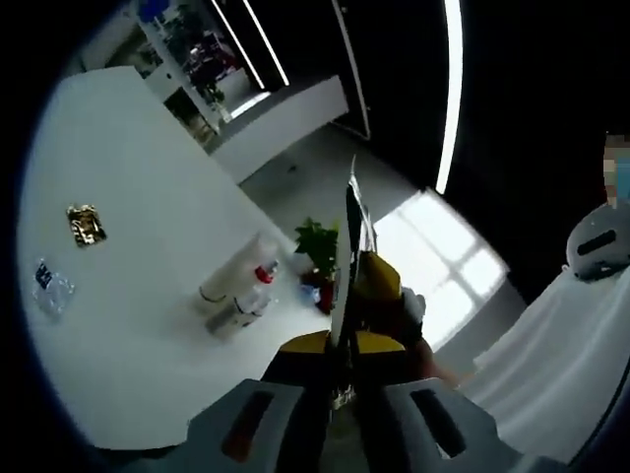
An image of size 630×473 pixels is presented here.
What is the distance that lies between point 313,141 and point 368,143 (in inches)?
40.23

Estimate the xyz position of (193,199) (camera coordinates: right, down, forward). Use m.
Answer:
(-0.424, -0.129, 0.504)

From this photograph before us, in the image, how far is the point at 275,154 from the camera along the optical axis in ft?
9.136

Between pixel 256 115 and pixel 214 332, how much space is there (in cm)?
279.1

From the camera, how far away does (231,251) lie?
568 millimetres

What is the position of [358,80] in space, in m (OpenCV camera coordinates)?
(0.306, -2.199, 2.180)

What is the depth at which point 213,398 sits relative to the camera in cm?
17.9

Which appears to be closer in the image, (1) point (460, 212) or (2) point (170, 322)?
(2) point (170, 322)

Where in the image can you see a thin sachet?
[351,246]

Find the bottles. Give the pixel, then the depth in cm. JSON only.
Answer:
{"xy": [245, 306], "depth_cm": 27.7}

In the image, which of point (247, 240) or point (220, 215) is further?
point (247, 240)

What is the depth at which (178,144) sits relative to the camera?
0.575 m

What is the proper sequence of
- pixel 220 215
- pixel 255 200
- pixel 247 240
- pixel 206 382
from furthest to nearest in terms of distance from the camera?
1. pixel 255 200
2. pixel 247 240
3. pixel 220 215
4. pixel 206 382

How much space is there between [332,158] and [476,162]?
225.3 centimetres

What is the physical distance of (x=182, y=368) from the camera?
0.173 metres

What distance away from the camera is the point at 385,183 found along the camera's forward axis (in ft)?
9.576

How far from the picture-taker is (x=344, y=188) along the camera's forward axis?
3014mm

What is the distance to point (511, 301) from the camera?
1.855 m

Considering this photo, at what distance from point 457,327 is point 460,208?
1.602 meters
